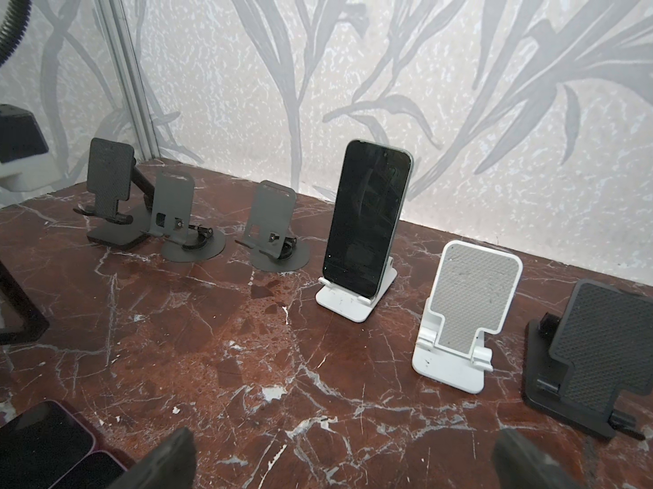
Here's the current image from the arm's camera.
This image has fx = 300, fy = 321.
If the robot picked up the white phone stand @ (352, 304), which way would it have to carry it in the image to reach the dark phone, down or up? up
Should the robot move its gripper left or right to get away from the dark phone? left
